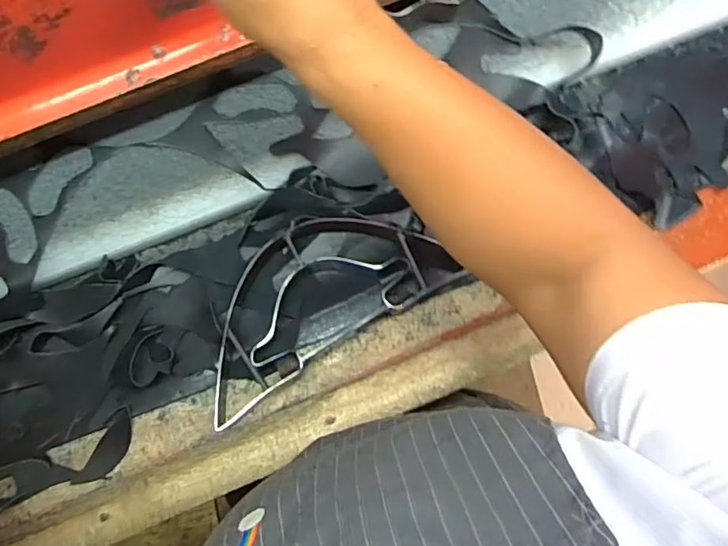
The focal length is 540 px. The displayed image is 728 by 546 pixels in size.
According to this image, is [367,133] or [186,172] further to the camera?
[186,172]

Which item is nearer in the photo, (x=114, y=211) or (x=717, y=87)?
(x=114, y=211)

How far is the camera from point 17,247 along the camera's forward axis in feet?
1.515

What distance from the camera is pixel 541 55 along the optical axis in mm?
526

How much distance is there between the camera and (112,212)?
475 millimetres

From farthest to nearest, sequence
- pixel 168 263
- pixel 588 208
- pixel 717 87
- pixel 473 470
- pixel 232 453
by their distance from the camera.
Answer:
pixel 717 87, pixel 168 263, pixel 232 453, pixel 588 208, pixel 473 470

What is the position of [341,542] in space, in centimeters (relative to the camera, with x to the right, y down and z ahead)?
(-1.1, 11.9, 24.1)

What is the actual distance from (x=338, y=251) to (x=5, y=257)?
0.297 metres

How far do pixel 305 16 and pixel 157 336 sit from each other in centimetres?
33.2

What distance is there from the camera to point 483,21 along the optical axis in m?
0.523

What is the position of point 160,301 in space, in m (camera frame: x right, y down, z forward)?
(-0.192, 0.027, 0.501)

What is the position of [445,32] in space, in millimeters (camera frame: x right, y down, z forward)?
(77, -230, 521)

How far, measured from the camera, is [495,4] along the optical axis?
525 mm

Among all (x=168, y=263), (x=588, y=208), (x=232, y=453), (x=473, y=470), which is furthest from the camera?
(x=168, y=263)

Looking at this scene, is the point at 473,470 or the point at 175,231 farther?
the point at 175,231

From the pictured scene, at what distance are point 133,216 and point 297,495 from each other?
0.998 feet

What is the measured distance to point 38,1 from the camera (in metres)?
0.325

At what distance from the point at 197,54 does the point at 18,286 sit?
25.7 cm

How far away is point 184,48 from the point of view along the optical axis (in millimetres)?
425

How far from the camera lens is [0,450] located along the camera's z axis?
46.0 cm

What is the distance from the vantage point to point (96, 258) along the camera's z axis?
46.9cm

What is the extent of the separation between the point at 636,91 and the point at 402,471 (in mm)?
480

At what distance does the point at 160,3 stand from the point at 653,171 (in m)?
0.456
